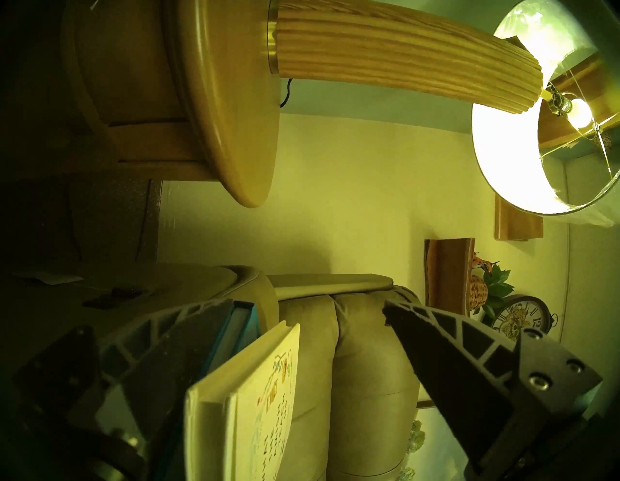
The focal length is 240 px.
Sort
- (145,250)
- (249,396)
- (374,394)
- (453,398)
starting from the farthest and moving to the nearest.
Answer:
(145,250)
(374,394)
(249,396)
(453,398)

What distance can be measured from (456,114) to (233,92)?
4.063 feet

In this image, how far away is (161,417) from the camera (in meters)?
0.063

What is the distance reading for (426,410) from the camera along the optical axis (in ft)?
3.451

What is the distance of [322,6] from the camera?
0.245 m

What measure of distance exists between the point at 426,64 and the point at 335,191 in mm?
855

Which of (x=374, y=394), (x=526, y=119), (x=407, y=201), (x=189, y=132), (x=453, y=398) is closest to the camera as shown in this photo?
(x=453, y=398)

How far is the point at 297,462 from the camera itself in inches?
18.73

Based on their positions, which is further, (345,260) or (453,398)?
(345,260)

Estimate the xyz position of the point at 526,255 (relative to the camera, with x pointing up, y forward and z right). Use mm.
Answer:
(-98, 1185, 1276)

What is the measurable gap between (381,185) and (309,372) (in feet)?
3.034

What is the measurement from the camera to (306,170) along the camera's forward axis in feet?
3.712

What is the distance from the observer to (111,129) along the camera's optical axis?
166 millimetres

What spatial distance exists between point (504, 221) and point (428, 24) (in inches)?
50.91

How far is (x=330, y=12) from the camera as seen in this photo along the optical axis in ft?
0.810

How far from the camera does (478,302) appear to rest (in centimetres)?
97.3

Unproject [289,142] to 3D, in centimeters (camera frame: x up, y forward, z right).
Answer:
(47.2, 113.6, -9.2)

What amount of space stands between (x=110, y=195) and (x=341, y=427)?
41.84 inches

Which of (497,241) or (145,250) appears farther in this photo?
(497,241)

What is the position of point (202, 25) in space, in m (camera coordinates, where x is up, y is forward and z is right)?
(0.115, 0.104, -0.057)

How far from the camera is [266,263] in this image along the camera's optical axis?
3.614 feet

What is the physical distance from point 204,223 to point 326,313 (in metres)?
0.801
